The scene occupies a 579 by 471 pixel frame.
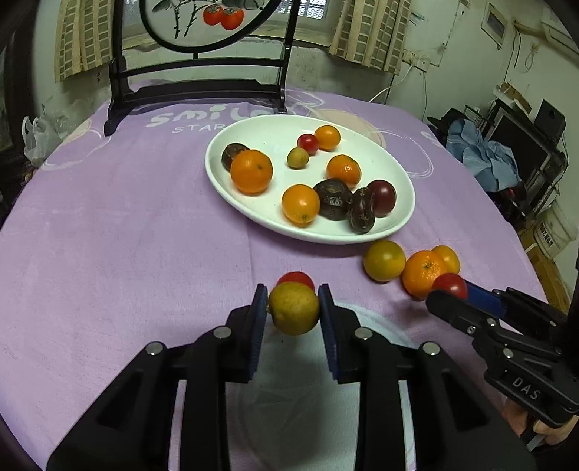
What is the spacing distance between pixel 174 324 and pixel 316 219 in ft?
0.53

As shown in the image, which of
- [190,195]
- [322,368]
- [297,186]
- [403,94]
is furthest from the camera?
[403,94]

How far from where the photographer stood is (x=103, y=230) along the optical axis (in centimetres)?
17.7

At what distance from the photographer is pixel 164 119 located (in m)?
0.33

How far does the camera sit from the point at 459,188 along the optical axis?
1.108 feet

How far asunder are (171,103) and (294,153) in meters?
0.32

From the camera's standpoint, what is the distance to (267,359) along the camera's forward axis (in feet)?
0.47

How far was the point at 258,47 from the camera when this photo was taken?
732 mm

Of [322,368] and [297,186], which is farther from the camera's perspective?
[297,186]

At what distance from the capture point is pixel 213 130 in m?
0.31

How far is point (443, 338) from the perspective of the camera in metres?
0.17

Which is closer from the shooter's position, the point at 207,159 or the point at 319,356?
the point at 319,356

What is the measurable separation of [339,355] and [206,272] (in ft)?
0.45

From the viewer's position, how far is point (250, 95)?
1.251 ft

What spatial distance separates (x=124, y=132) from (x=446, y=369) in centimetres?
48.2

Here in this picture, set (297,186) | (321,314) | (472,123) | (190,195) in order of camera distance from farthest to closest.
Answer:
(472,123), (190,195), (297,186), (321,314)

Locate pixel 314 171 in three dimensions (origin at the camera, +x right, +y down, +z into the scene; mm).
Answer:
(32, -83, 286)

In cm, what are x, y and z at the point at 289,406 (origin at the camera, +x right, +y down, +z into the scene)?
(0.0, 11.7, 12.4)

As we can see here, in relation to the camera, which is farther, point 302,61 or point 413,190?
point 302,61

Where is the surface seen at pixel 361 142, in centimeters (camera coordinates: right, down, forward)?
(11.4, -14.7, 32.6)

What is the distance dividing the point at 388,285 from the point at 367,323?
4.7 centimetres

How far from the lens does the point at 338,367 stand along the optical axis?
0.07 m

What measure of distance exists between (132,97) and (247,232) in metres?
0.41
